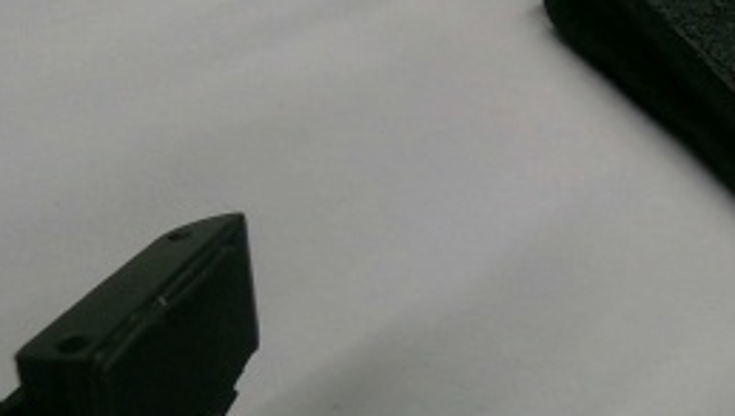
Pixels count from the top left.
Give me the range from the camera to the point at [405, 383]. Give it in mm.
about 132 millimetres
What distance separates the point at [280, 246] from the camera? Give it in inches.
about 5.9 inches
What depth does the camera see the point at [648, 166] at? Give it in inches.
about 6.7 inches
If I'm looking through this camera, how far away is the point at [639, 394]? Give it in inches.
about 5.2 inches
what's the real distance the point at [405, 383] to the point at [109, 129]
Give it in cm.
about 10.1 centimetres
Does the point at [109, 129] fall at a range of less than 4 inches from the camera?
no
